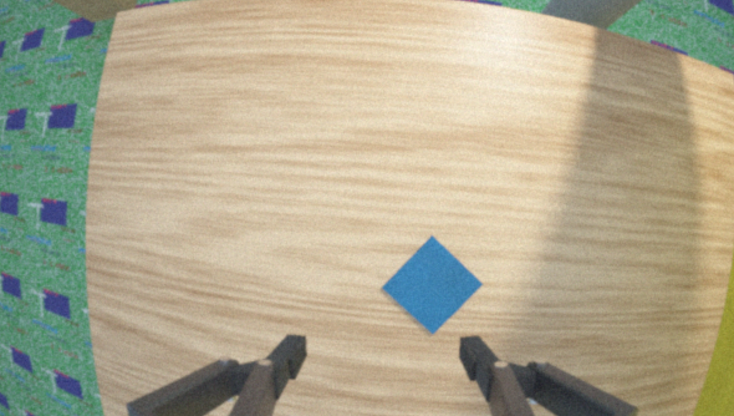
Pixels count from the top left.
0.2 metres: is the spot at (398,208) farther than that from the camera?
Yes

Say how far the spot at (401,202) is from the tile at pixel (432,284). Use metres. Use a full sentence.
The actual distance between the spot at (401,202) and the tile at pixel (432,284) is close to 0.082 metres.

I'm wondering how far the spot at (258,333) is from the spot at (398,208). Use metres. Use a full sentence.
The segment joining the spot at (398,208) and the spot at (258,333) has a length of 0.192 metres.

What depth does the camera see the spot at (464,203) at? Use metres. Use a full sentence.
Seen from the camera, the spot at (464,203) lies at a depth of 0.349 metres.

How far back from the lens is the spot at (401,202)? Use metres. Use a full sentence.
Seen from the camera, the spot at (401,202) lies at a depth of 0.354 metres.

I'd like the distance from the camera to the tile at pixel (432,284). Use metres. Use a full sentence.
Along the camera's viewing axis, the tile at pixel (432,284) is 0.349 metres out.

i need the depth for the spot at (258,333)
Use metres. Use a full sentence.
The picture puts the spot at (258,333) at a depth of 0.368 metres.

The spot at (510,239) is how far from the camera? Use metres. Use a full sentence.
The camera is separated from the spot at (510,239) by 0.347 metres.

